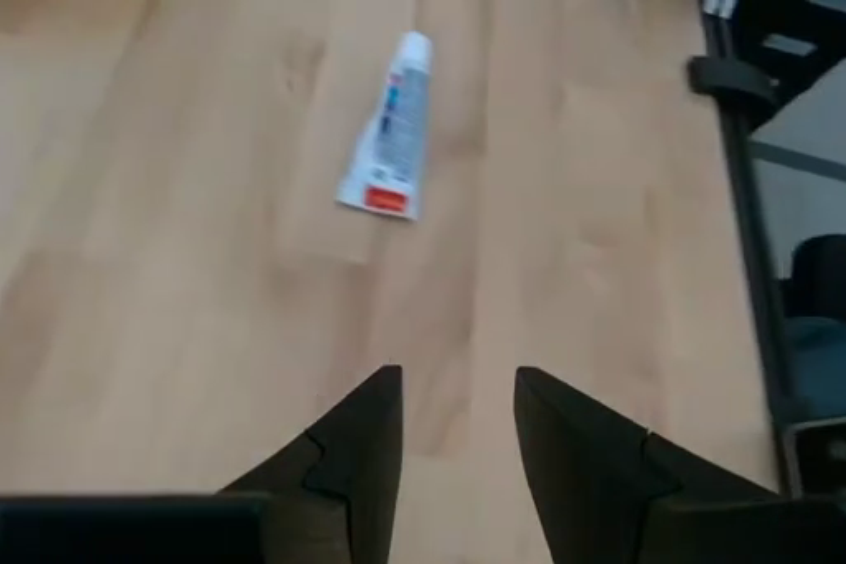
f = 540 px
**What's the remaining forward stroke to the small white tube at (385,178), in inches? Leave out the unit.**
6.3

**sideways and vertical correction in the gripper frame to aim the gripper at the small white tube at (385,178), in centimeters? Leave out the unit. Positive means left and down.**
(2.4, -2.4)

